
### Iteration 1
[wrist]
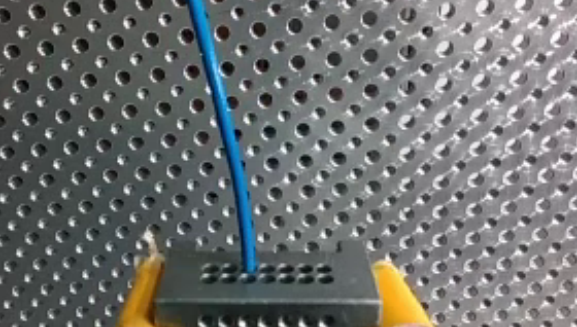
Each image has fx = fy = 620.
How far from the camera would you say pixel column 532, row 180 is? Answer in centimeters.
37.8

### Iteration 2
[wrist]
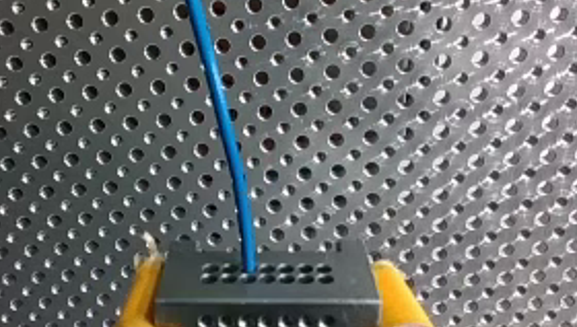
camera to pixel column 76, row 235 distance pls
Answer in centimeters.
39.4
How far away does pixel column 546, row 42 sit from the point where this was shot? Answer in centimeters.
34.7
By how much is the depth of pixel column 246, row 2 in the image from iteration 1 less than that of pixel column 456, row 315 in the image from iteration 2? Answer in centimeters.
7.1

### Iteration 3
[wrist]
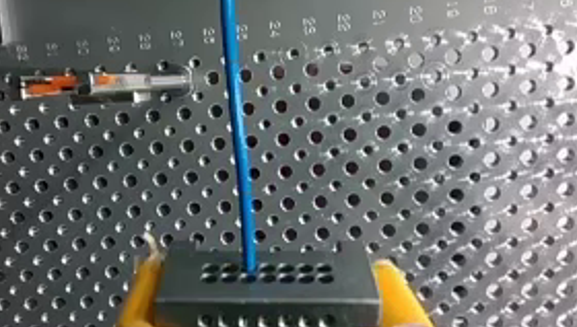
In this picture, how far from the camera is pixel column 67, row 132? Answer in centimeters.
39.1
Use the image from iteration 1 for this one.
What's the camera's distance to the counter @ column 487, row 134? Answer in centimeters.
36.7

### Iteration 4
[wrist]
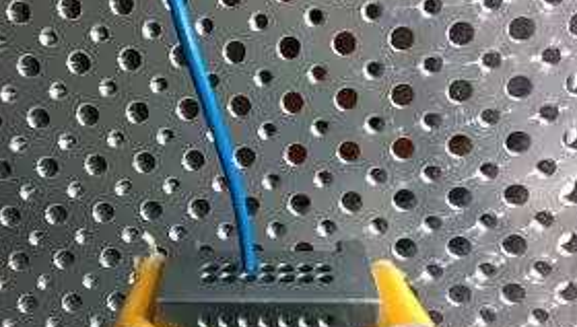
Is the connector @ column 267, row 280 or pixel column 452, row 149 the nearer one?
connector @ column 267, row 280
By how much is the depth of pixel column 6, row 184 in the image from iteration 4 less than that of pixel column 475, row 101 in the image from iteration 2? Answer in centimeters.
11.0
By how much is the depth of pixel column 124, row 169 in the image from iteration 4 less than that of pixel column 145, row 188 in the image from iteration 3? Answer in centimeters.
14.7
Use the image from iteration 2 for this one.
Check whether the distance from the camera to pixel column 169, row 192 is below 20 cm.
No
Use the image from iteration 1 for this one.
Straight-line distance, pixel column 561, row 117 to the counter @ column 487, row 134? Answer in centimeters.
4.1
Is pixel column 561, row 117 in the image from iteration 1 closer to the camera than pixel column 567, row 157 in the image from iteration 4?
No
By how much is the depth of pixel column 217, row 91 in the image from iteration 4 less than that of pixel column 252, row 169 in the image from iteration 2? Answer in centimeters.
14.0
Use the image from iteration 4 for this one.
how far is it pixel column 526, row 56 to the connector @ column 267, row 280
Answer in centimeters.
15.3
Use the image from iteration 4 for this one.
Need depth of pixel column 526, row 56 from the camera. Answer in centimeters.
22.4
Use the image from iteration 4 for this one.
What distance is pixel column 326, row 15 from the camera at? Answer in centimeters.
22.5
